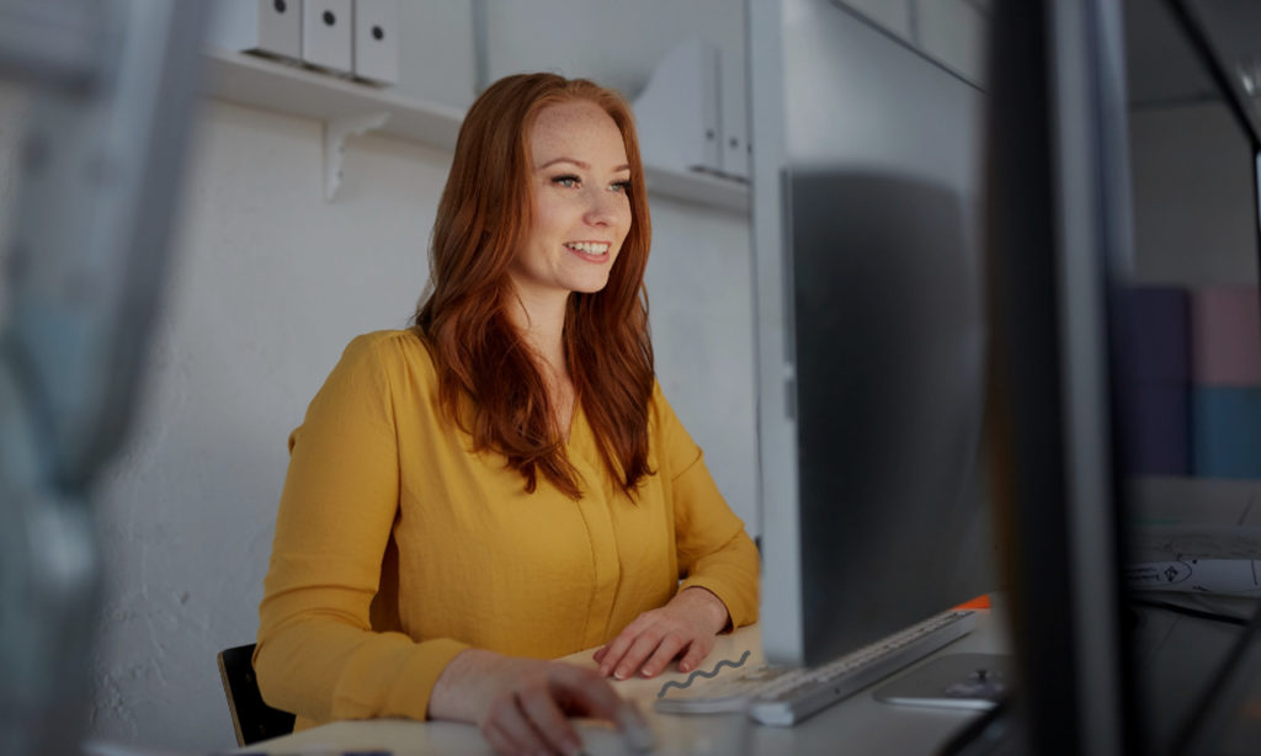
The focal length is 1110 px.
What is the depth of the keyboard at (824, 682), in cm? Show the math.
Edge pixels: (654, 706), (984, 609)
Physical span ≈ 27.8 cm
Span in the image = √((984 − 654)² + (706 − 609)²) = 344 px
Depth = focal length × physical span / span in the image = 1110 × 27.8 / 344 = 89.7 cm
